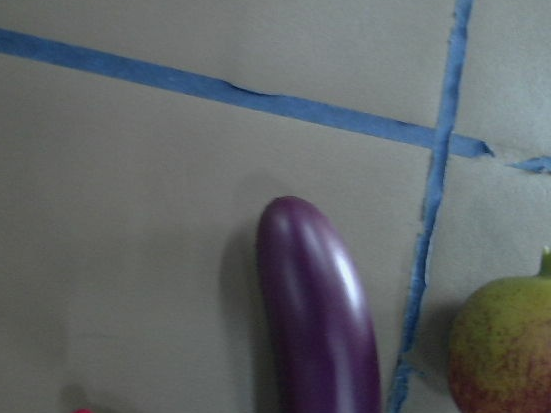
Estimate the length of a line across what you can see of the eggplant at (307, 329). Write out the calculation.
True size ≈ 4.2 cm
Endpoints: (271, 335), (371, 320)
Size in pixels = √((371 - 271)² + (335 - 320)²) = 101 px
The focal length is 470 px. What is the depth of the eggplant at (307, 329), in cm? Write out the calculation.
Distance from the camera = focal length · true size / size in pixels = 470 · 4.2 / 101 = 19.5 cm
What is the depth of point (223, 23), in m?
0.206
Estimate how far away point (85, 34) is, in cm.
19.4
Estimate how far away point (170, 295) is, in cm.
20.1
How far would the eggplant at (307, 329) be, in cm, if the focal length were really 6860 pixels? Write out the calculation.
Distance from the camera = focal length · true size / size in pixels = 6860 · 4.2 / 101 = 285.3 cm
